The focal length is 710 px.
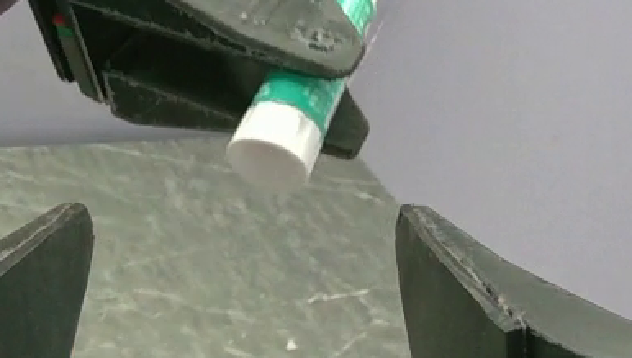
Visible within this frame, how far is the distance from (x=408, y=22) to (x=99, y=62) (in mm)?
788

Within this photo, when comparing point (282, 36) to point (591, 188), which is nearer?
point (282, 36)

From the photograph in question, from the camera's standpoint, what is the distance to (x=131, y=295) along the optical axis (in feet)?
2.23

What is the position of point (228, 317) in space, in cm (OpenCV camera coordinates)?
(-8.7, 13.5, 70.1)

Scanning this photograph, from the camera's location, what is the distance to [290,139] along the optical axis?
0.518 ft

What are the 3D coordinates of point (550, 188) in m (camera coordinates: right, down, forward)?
(0.254, 0.009, 0.792)

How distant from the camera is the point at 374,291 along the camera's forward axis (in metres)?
0.81

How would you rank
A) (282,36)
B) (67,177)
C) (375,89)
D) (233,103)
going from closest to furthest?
(282,36), (233,103), (67,177), (375,89)

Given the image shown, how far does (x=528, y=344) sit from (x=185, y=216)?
732mm

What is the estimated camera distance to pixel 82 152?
0.81 metres

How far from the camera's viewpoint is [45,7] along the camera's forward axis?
0.634ft

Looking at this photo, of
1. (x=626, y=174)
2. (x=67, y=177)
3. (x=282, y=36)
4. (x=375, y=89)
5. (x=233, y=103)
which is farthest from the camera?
(x=375, y=89)

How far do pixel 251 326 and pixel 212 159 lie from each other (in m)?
0.26

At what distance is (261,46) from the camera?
0.17m

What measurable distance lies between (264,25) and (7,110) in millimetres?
687

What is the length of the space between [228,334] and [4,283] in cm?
60.2

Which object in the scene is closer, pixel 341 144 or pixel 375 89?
pixel 341 144

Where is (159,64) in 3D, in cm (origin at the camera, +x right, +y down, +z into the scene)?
(-4.5, -3.3, 20.0)

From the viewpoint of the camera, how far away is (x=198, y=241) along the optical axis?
770mm

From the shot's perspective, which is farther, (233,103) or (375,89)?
(375,89)

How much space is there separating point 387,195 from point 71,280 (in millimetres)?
844

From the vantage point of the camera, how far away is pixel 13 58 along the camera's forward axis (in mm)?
730

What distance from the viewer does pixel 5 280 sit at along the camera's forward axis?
0.10 m
